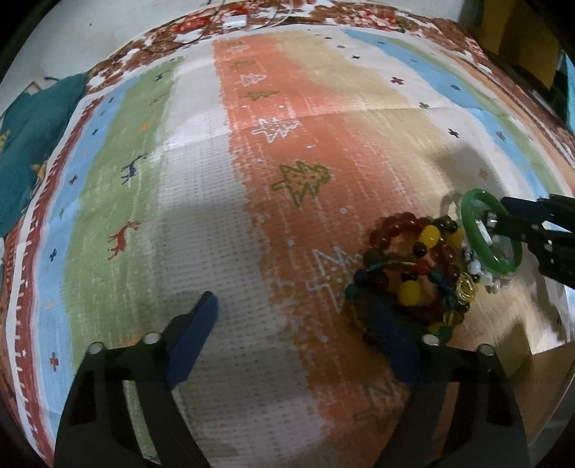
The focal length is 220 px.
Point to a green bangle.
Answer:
[482, 248]

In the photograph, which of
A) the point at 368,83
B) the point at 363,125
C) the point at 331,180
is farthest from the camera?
the point at 368,83

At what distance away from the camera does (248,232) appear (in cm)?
13.4

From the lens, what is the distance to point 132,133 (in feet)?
0.641

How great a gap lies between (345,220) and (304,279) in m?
0.045

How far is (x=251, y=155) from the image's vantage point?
163mm

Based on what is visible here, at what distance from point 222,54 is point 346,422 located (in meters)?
0.496

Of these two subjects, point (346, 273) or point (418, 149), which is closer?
point (346, 273)

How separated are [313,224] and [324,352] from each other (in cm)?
7.5

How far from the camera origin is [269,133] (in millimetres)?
174

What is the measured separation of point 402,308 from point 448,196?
107 mm

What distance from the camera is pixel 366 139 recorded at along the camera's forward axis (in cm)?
16.9

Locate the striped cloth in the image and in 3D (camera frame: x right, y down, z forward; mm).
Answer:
(287, 143), at (-3, -76, 167)

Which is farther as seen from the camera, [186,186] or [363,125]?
[363,125]

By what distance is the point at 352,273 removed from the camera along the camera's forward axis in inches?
4.76

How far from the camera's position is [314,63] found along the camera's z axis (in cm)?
25.0

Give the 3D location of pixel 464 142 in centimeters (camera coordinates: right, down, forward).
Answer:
(19.4, -10.6, 17.3)

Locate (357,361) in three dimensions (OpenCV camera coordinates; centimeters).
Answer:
(3.5, 6.4, 9.9)

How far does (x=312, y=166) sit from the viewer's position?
15.5 centimetres
